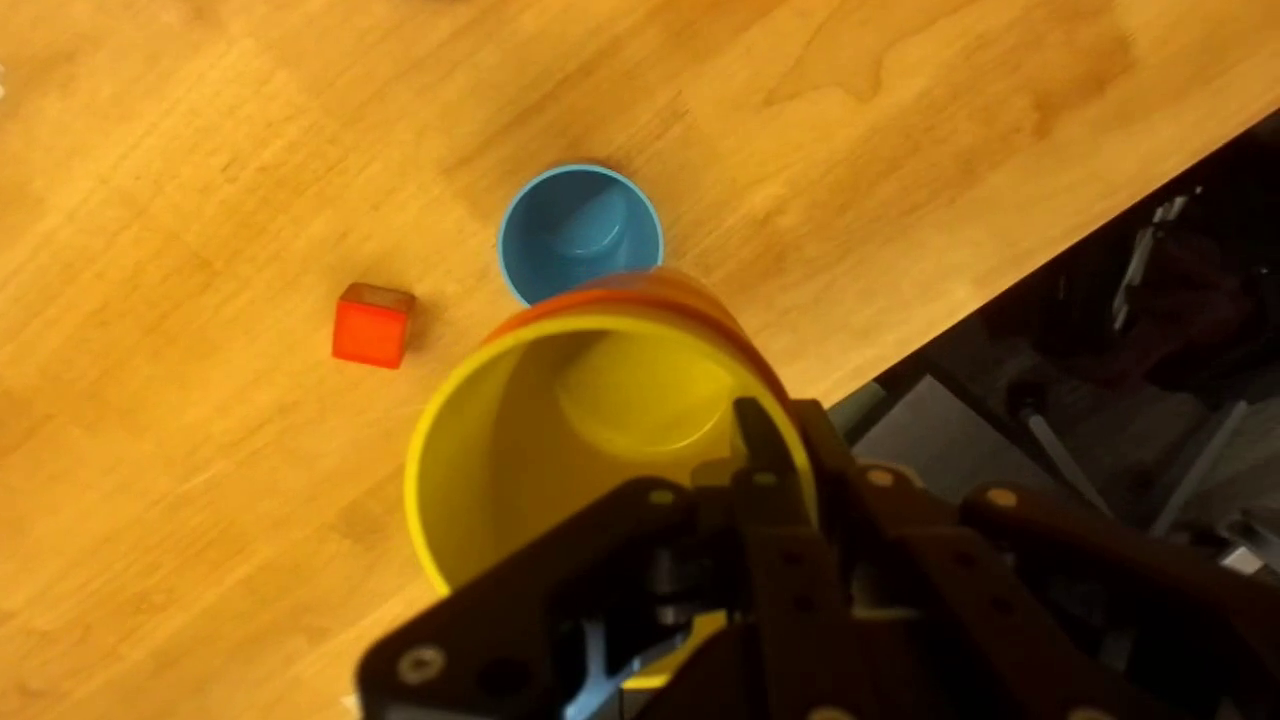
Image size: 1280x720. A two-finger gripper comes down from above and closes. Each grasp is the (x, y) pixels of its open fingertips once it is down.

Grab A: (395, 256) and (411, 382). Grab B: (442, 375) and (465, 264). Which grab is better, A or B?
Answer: A

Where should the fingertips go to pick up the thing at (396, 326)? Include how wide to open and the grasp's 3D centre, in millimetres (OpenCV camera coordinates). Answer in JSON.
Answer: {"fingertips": [[326, 310], [430, 330]], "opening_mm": 59, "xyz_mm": [-154, -25, 428]}

